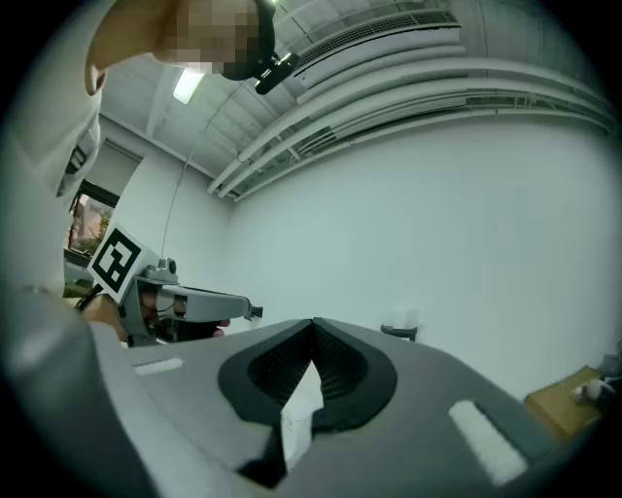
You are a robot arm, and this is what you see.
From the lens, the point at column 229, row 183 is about 1.71 meters away.
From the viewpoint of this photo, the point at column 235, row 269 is 1.57 meters away.
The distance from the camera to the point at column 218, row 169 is 1.79 meters.
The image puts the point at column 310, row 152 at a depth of 1.31 meters.
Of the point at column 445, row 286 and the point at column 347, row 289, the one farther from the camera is the point at column 347, row 289.
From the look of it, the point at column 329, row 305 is 0.84 meters from the camera.
